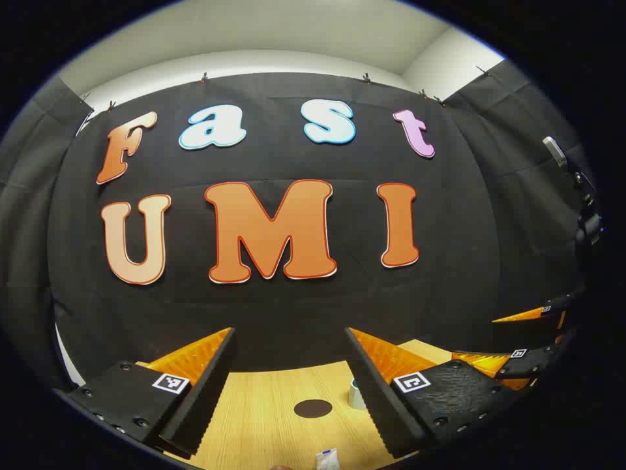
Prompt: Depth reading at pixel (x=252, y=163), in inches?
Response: 21.5 inches.

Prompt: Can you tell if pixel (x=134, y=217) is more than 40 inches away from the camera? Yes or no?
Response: No.

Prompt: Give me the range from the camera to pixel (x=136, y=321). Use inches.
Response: 17.6 inches.

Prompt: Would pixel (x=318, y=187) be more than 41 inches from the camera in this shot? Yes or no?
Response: No.

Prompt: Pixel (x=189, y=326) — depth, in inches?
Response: 19.3 inches.

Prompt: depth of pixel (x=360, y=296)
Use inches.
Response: 23.9 inches.

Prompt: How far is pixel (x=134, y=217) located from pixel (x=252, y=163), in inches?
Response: 16.5 inches.

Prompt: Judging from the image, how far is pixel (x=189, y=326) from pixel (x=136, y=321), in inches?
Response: 8.4 inches.

